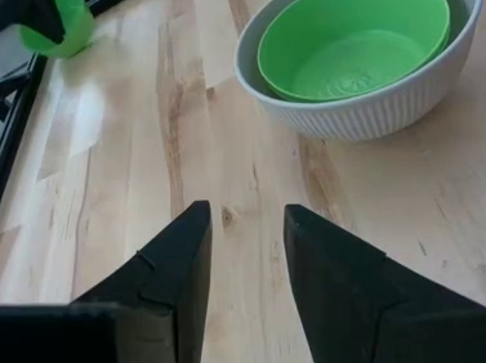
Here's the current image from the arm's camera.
Check: the off-white bowl at [374, 111] lies to the left of the end effector? Answer yes or no. no
How far forward, along the gripper's axis, is the off-white bowl at [374, 111] from the tips of the jaws? Use a full sentence. Only counting the approach direction, the off-white bowl at [374, 111] is forward of the fingertip plane by 4.8 in.
